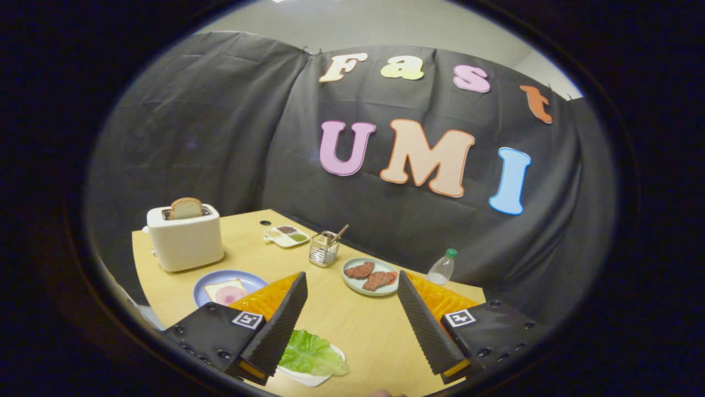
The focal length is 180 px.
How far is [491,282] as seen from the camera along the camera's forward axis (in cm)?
55.6

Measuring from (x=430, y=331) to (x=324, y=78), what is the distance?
1.168 m

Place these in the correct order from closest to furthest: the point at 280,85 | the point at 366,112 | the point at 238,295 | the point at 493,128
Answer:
1. the point at 238,295
2. the point at 493,128
3. the point at 366,112
4. the point at 280,85

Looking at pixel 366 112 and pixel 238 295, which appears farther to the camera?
pixel 366 112

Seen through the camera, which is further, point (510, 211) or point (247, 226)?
point (247, 226)

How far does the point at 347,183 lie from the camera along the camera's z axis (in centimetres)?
80.3

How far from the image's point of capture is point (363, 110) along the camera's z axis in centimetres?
71.0

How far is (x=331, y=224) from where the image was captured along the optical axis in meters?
0.880

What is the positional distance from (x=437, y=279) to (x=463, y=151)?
521mm

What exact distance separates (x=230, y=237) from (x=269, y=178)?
552 mm

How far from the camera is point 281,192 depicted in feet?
3.219

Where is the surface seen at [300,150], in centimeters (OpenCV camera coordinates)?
(-30.4, -33.4, 88.7)

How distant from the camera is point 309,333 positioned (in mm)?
294

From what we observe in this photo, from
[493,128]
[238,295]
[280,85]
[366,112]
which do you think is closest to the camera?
[238,295]

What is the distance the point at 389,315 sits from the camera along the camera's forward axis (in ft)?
1.312

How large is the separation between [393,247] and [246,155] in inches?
38.07

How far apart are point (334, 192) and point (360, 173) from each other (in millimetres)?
163

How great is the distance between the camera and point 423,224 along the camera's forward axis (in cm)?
68.3

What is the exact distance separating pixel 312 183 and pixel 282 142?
0.365 m

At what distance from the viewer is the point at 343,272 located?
1.758 feet

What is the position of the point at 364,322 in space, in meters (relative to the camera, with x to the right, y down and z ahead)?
(0.018, 0.338, 0.366)

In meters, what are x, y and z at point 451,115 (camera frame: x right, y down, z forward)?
(0.375, -0.411, 0.562)
